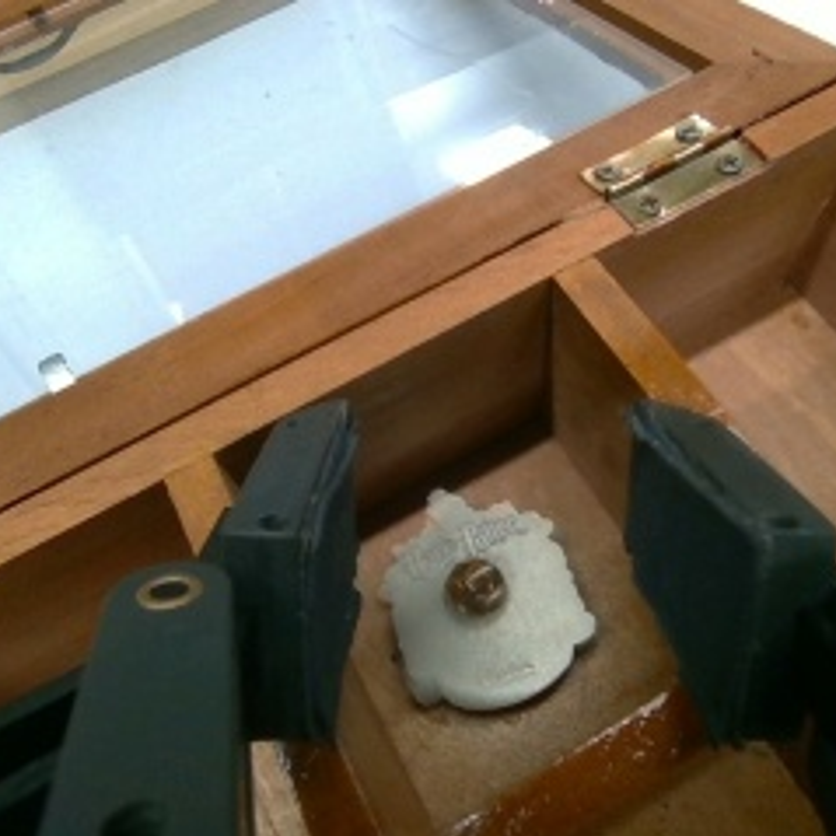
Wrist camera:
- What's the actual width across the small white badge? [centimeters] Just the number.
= 3.3
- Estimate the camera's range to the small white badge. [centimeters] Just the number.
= 13.5
